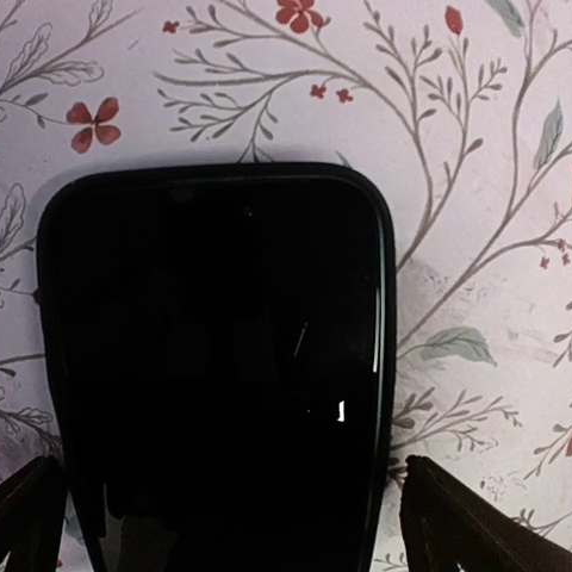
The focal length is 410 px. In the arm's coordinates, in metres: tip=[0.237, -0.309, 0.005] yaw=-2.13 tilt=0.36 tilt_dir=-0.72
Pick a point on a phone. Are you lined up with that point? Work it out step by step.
Phone: pixel (216, 298)
Going straight down, the gripper lands at: (231, 485)
Offset right in the image ~ -0.003 m
Offset up in the image ~ 0.049 m
Image right, in the arm's axes = (cos(yaw), sin(yaw)) = (cos(-2.13), sin(-2.13)) = (-0.531, -0.848)
Image up, in the arm's axes = (-sin(yaw), cos(yaw)) = (0.848, -0.531)
Move = offset right * image right + offset up * image up = -0.003 * (-0.531, -0.848) + 0.049 * (0.848, -0.531) = (0.043, -0.023) m
New position = tip + move = (0.237, -0.309) + (0.043, -0.023) = (0.280, -0.332) m
Distance to move = sqrt(0.043**2 + (-0.023)**2) = 0.049 m
Lined up (within 0.02 m)? 0.049 >= 0.02, so no
